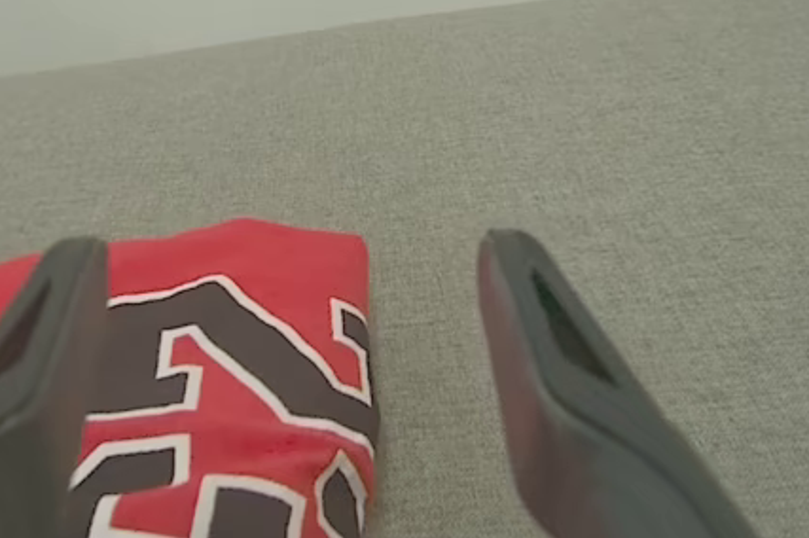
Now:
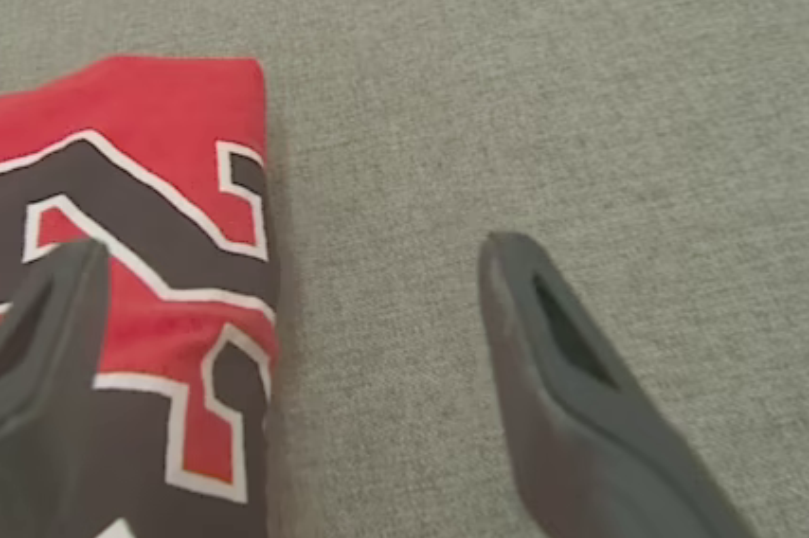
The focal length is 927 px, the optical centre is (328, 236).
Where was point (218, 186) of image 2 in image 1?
[332, 335]
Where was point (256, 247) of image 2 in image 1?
[362, 392]
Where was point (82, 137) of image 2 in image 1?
[213, 280]
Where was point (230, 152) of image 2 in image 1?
[341, 309]
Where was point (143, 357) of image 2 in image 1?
[267, 467]
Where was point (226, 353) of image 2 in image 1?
[335, 479]
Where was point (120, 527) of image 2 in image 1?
out of view
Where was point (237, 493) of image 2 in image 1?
out of view
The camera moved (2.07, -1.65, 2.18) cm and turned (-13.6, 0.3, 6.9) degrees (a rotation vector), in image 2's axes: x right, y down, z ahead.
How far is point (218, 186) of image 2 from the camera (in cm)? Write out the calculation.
Same point in image 1: (332, 335)
Lens distortion: small
Corrected for the turn = (332, 335) rotated by (13.6, -0.3, -6.9) degrees = (326, 114)
Parallax in x = 326 - 218 = 108 px
Pixels from centre = 326 - 328 = -2 px
Depth = (focal length × move right - pixels from centre × move ahead) / parallax = (927 × 2.07 - (-2) × 2.18) / 108 = (1918.89 - (-4.36)) / 108 = 1923.25 / 108 = 17.8 cm
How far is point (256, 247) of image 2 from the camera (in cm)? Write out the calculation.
Same point in image 1: (362, 392)
Lens distortion: small
Corrected for the turn = (362, 392) rotated by (13.6, -0.3, -6.9) degrees = (362, 166)
Parallax in x = 362 - 256 = 106 px
Pixels from centre = 362 - 328 = 34 px
Depth = (focal length × move right - pixels from centre × move ahead) / parallax = (927 × 2.07 - 34 × 2.18) / 106 = (1918.89 - 74.12) / 106 = 1844.77 / 106 = 17.4 cm
